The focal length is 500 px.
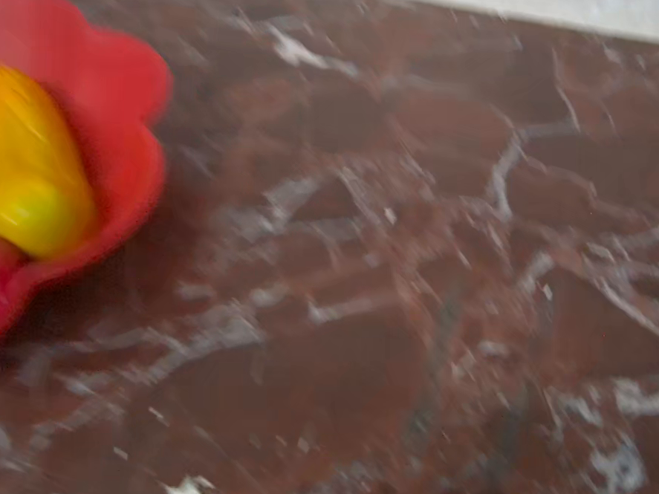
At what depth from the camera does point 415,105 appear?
0.361 metres

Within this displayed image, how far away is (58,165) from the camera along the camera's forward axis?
0.292 m

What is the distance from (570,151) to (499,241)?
99 mm

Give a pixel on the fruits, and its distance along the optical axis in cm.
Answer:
(14, 154), 28.6 cm

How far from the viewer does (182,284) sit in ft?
0.937

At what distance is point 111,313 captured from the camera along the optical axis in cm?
27.8

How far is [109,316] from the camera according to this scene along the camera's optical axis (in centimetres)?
27.8

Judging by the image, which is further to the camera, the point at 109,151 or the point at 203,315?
the point at 109,151

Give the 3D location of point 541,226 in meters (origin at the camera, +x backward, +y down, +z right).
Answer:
(-0.291, -0.012, 0.130)

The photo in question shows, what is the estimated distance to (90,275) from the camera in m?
0.293

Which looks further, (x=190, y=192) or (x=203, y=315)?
(x=190, y=192)

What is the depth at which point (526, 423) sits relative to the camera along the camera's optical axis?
0.224m

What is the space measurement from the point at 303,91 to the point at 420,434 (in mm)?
242

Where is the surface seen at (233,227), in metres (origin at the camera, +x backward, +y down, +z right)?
(-0.306, -0.010, -0.049)

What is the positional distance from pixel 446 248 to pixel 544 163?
0.334ft

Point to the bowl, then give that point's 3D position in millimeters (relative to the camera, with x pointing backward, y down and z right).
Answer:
(107, 76), at (-326, -88, -117)

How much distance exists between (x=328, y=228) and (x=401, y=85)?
13.7cm

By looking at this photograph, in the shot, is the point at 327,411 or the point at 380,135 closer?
the point at 327,411

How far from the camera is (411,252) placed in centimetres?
28.7
